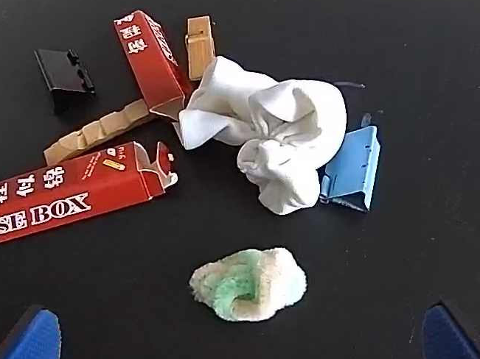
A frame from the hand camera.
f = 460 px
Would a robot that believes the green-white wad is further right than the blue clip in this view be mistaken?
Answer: Yes
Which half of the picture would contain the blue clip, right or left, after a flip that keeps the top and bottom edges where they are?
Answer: Left
